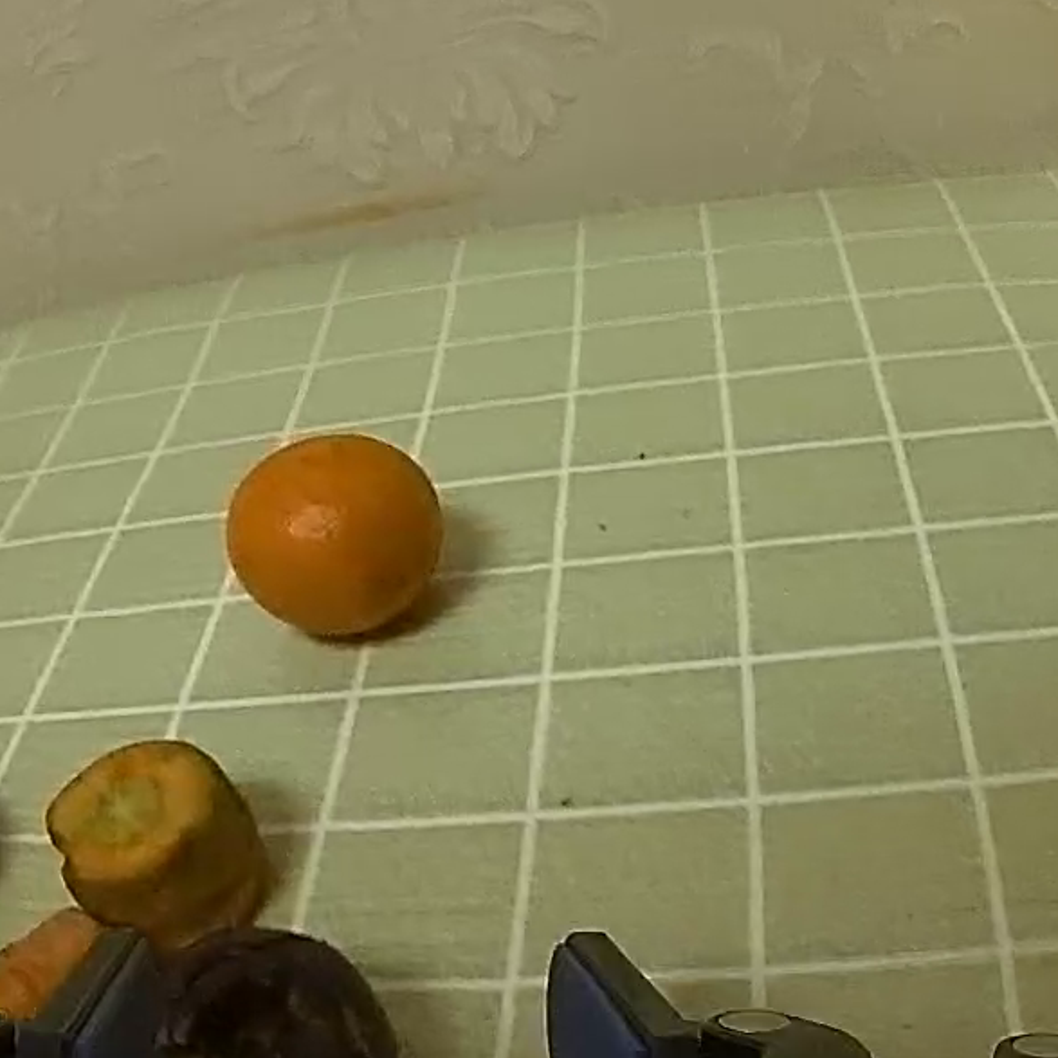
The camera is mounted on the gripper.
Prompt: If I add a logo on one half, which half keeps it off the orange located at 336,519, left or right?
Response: right

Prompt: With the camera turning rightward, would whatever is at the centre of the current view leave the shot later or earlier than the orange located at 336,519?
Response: later

